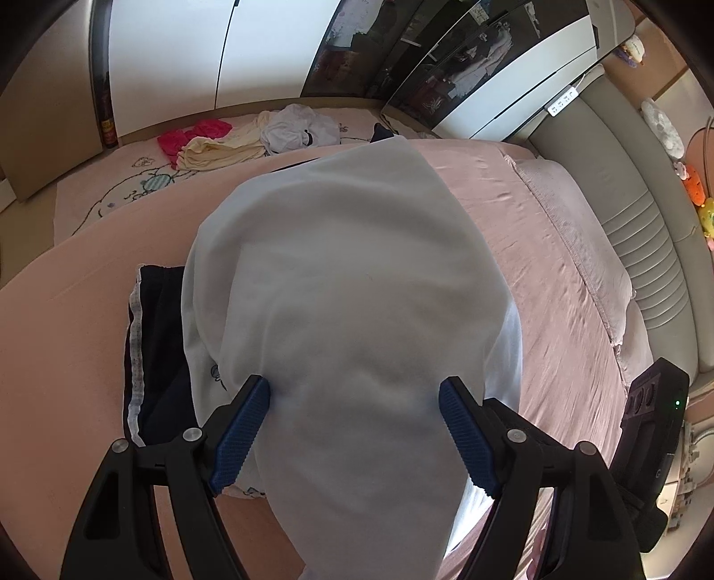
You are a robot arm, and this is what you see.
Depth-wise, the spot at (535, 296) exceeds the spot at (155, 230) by 0.218 metres.
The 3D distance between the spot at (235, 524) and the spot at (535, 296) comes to 0.524 metres.
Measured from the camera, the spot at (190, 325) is 0.151 metres away.
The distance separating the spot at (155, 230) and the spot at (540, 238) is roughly 0.692 metres.
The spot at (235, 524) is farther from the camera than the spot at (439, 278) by 0.020 metres.
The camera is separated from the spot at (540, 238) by 0.516 metres.
